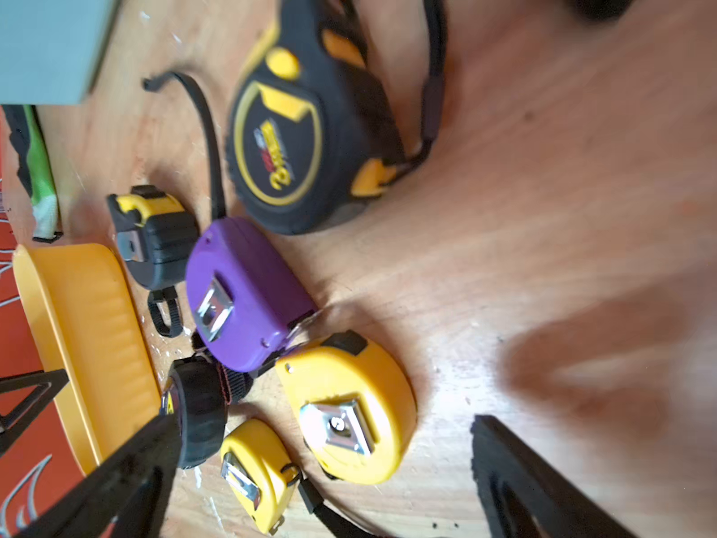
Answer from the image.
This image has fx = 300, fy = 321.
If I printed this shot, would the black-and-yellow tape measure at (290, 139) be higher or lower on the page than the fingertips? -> Higher.
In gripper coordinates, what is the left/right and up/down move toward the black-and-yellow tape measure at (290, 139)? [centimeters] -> 1.4 centimeters to the left; 7.7 centimeters up.
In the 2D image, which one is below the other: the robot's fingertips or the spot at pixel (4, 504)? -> The spot at pixel (4, 504).
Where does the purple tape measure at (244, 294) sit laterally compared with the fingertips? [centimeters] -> 4.2 centimeters to the left.
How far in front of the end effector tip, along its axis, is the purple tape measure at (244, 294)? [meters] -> 0.058 meters.
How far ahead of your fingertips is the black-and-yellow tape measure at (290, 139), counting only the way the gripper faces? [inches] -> 1.6 inches.
